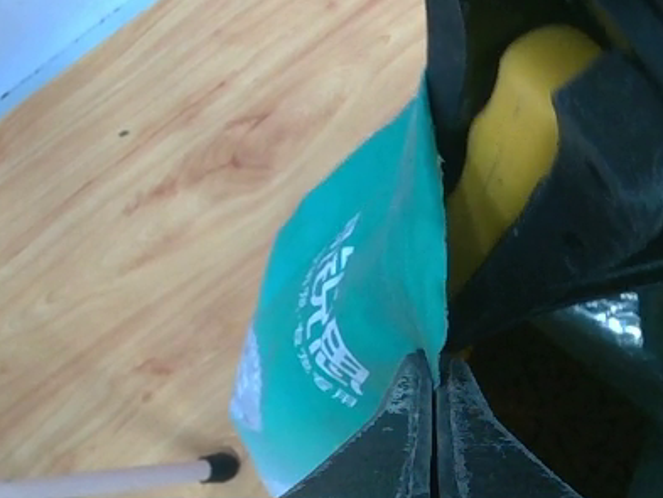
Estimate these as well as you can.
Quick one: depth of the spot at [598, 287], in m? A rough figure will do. Close to 0.14 meters.
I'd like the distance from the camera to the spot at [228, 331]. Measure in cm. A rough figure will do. I'd estimate 53 centimeters.
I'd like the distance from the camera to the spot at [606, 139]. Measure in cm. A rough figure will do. That's 9 centimeters.
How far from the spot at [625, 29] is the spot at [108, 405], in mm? approx 499 millimeters
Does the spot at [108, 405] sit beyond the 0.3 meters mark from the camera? Yes.
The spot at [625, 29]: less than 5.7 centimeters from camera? No.
